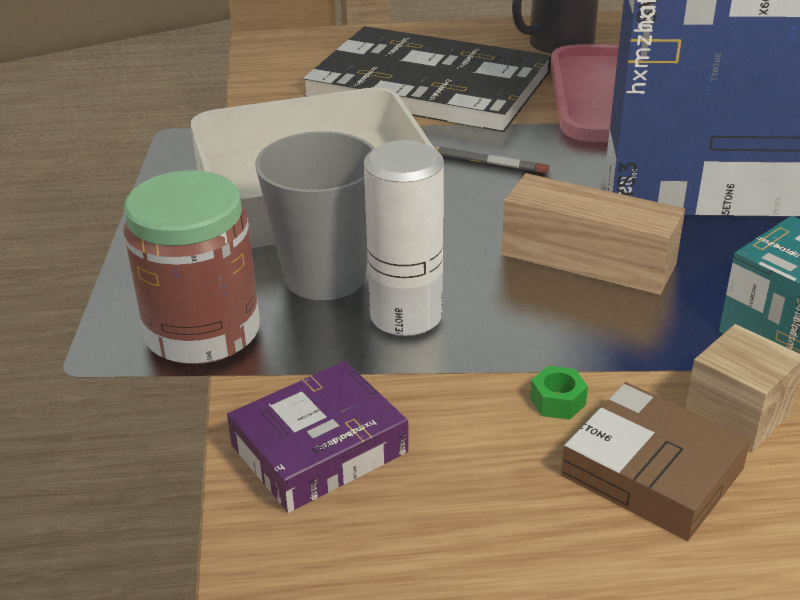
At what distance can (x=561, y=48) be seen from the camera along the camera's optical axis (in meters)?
1.154

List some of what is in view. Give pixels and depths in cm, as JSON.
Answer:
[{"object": "box", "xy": [655, 459], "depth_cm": 63.7}, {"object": "pencil", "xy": [493, 159], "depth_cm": 97.5}]

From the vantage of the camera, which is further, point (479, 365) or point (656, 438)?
point (479, 365)

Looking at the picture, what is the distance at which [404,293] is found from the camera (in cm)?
75.1

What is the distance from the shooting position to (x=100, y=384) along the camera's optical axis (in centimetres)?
209.2

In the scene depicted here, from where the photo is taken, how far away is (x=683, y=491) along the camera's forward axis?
2.022 ft

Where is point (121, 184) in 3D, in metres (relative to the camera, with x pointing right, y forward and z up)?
(-0.698, 2.714, 0.289)

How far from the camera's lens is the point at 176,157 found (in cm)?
100.0

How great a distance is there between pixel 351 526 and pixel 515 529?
96mm

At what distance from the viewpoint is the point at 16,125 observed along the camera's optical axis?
9.795 feet

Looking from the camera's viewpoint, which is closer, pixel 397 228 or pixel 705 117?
pixel 397 228

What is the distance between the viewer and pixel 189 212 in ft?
2.304

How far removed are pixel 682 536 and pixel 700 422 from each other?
0.076 meters

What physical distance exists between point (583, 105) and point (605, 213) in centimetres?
28.6

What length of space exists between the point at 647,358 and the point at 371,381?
0.633 feet

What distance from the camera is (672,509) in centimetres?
61.6

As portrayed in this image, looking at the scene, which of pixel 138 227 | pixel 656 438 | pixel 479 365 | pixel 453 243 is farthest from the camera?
pixel 453 243

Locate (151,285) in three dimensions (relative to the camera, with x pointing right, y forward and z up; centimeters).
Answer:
(-16.4, 71.6, 1.0)
